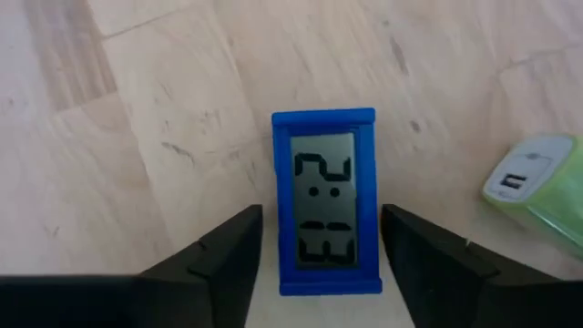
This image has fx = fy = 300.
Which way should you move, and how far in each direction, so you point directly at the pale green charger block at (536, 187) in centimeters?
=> 6.2 centimeters right / 1.9 centimeters up
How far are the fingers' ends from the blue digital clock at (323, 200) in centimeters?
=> 1.4 centimeters
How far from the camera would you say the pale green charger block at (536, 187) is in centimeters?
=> 8.7 centimeters
